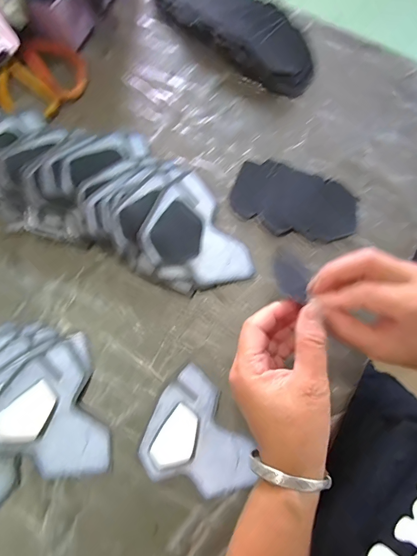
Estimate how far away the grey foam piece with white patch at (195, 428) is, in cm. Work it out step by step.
Opposite edges: (177, 374), (253, 485)
True size ≈ 12.8 cm
Size in the image = √((253 - 177)² + (485 - 374)²) = 135 px
Focal length ≈ 350 px
Depth = focal length · true size / size in the image = 350 · 12.8 / 135 = 33.2 cm
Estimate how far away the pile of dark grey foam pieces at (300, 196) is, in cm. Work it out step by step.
Opposite edges: (233, 185), (356, 226)
True size ≈ 14.4 cm
Size in the image = √((356 - 233)² + (226 - 185)²) = 130 px
Depth = focal length · true size / size in the image = 350 · 14.4 / 130 = 38.8 cm
